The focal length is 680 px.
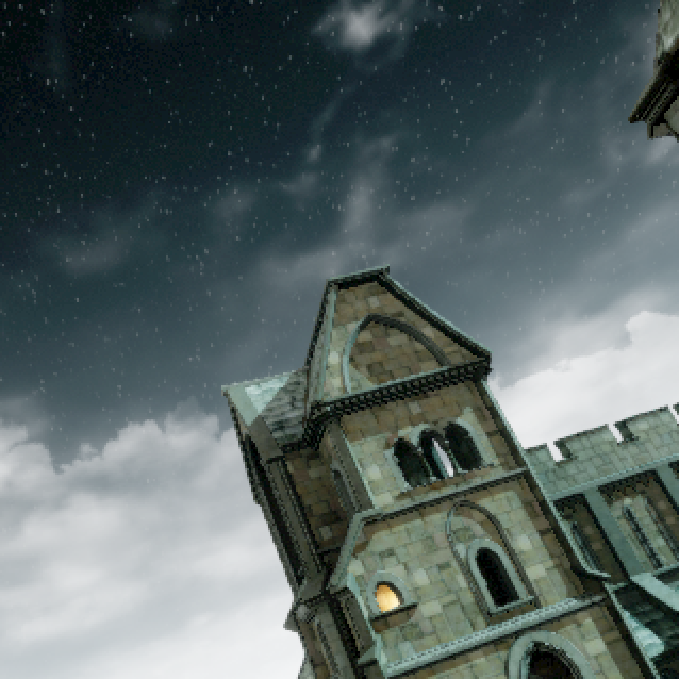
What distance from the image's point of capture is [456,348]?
25.2m

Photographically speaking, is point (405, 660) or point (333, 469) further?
point (333, 469)

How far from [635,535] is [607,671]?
6.87 m

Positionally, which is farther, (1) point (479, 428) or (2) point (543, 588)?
(1) point (479, 428)

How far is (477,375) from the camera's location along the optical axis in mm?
24865

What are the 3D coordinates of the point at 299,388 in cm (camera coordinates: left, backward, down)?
(173, -2769, 212)

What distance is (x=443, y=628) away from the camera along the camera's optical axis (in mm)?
19726

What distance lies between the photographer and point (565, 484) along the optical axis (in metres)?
25.9

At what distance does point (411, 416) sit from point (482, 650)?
7.87 m

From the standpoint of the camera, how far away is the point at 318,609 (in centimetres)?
2140

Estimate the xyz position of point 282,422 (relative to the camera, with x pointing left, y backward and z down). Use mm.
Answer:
(2257, -25769, 3268)

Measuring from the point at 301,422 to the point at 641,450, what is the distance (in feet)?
42.7

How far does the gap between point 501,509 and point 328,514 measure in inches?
226

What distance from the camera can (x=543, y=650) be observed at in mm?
19721

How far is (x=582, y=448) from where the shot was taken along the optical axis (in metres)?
27.0

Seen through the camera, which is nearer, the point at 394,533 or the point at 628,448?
the point at 394,533

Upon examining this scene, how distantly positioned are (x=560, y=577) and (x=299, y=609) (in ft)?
30.1

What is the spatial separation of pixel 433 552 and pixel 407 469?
1034 centimetres

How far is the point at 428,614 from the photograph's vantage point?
1989 cm

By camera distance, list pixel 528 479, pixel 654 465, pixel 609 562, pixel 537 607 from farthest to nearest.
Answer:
pixel 654 465 > pixel 609 562 > pixel 528 479 > pixel 537 607

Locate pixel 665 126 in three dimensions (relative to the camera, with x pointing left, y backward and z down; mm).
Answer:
(-6279, -15383, -3995)

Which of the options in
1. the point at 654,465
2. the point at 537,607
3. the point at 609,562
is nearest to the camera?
the point at 537,607

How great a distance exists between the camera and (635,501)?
26.3 m
